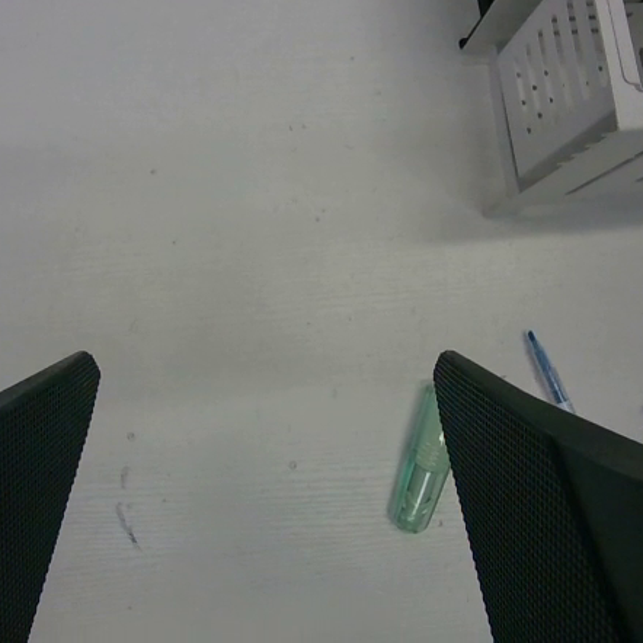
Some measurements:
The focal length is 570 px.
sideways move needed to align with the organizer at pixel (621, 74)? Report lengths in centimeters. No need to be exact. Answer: right by 14
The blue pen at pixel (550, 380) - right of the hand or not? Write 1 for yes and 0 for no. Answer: 1
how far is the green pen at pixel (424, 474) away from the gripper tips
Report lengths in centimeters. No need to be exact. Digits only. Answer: 20
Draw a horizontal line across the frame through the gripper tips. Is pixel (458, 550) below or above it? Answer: below
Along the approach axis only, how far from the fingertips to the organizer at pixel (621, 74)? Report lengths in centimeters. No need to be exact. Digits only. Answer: 13
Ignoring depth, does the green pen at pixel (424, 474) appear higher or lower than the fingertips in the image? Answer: lower
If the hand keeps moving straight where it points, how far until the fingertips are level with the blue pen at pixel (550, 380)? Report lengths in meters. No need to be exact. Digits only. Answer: 0.11
